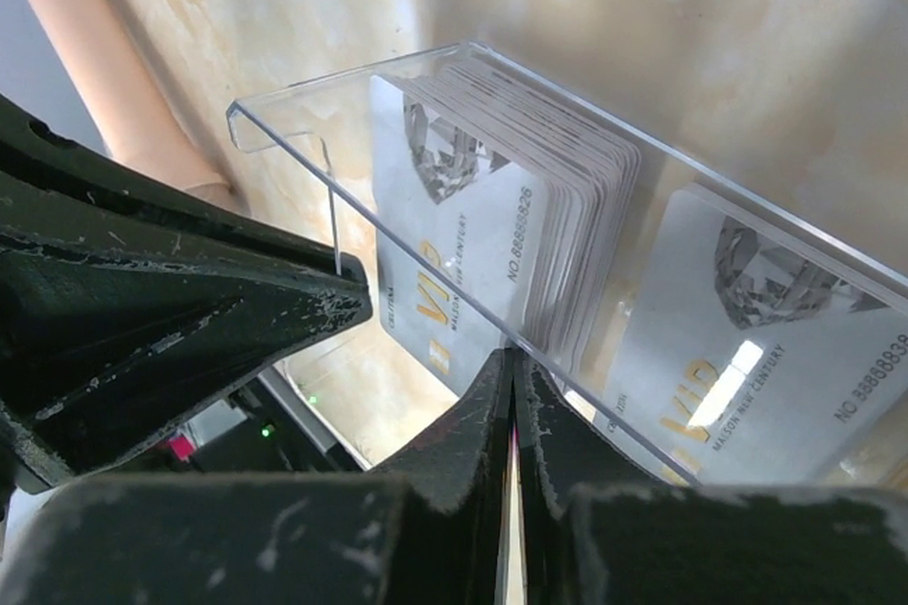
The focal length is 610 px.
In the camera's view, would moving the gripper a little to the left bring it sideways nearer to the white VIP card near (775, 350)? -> No.
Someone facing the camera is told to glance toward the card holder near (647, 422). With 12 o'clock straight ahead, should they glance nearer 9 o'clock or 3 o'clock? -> 9 o'clock.
